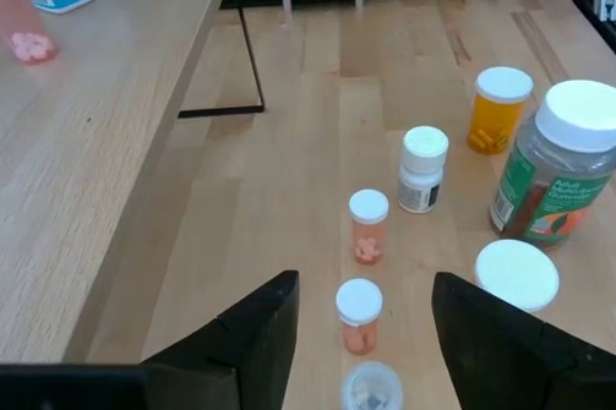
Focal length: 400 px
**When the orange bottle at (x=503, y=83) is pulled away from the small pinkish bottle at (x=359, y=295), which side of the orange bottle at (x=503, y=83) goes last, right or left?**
left

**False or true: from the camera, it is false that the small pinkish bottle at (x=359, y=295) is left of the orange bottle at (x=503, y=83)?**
false

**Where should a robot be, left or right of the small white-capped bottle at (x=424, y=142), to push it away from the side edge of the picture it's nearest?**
right

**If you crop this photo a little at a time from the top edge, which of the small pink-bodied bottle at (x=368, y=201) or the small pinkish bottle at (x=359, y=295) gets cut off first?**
the small pink-bodied bottle

